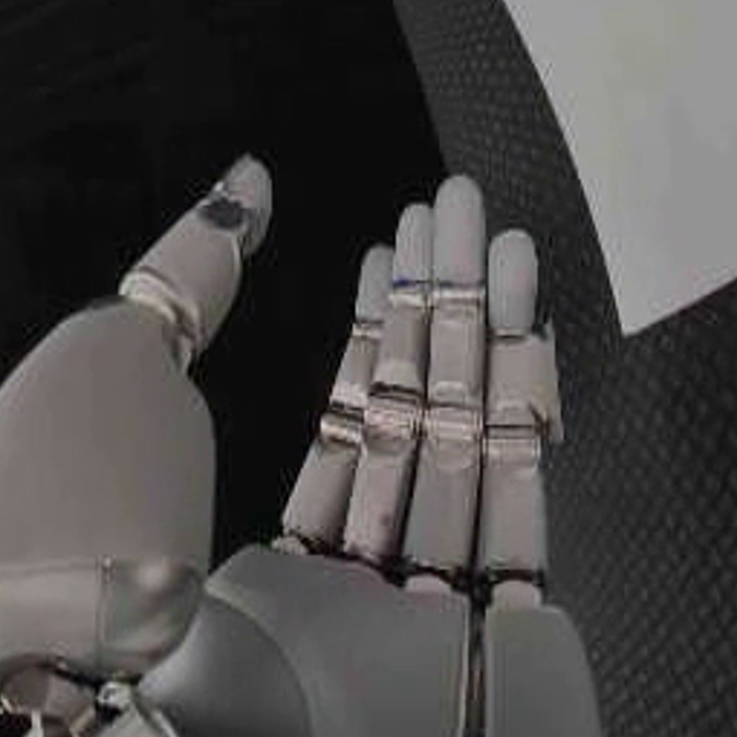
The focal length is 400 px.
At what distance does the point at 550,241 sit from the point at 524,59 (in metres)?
0.08

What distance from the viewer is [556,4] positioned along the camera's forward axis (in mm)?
158

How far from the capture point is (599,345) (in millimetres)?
188

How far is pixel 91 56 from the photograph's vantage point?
0.63 m

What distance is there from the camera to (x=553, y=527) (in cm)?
23.6

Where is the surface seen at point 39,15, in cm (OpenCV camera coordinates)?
(-80.6, -74.2, 60.8)

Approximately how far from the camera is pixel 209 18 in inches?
27.22

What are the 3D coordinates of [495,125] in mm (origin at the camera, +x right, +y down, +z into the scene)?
(91, -126, 245)

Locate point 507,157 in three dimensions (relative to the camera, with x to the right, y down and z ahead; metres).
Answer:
(0.094, -0.105, 0.241)

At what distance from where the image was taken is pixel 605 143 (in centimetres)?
15.7

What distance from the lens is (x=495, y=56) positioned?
22.4 centimetres

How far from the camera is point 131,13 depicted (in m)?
0.66

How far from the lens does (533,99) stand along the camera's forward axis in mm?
201
